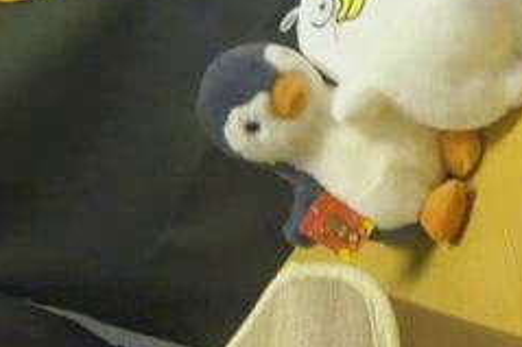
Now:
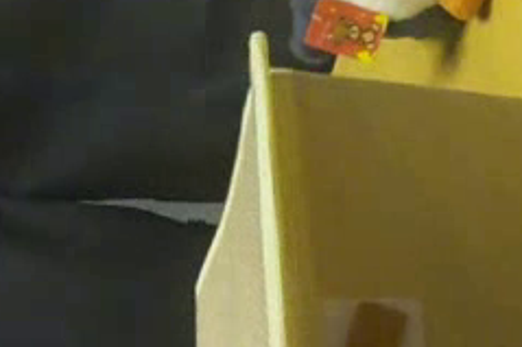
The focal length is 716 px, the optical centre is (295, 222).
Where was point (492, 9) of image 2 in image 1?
[462, 237]
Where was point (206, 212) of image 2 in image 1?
[137, 343]
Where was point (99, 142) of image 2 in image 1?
[54, 247]
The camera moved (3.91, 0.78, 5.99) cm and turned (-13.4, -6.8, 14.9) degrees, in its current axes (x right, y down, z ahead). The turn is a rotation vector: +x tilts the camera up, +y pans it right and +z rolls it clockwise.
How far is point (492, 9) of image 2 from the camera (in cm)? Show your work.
Same point in image 1: (462, 237)
Lens distortion: too large to triangulate
Depth ≈ 44.1 cm
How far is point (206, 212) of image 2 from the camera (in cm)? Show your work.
Same point in image 1: (137, 343)
Lens distortion: too large to triangulate
Depth ≈ 113.1 cm
